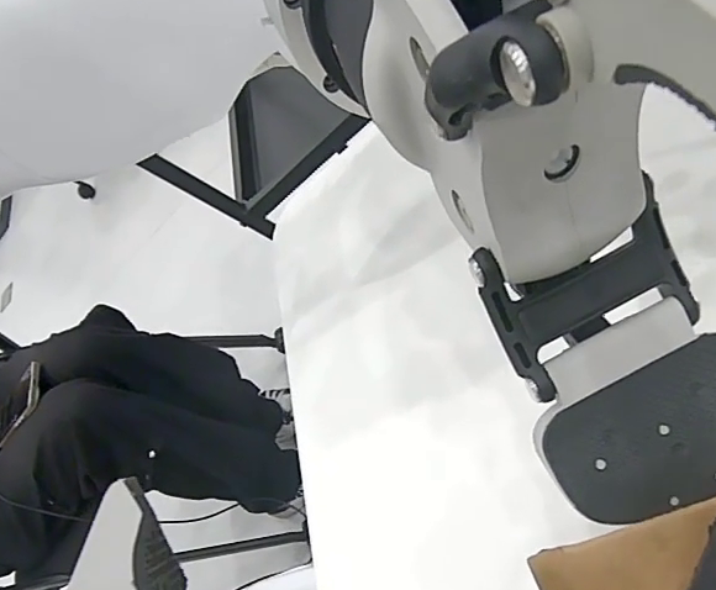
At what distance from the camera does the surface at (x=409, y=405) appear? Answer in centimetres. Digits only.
32.3
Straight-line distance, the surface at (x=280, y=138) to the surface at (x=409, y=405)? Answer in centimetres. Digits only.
67.5
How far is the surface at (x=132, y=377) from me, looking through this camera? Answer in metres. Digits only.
0.910
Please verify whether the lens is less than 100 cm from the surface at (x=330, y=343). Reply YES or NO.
YES
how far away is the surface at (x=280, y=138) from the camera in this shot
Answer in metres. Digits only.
0.925
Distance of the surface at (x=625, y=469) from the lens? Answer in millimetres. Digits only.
143
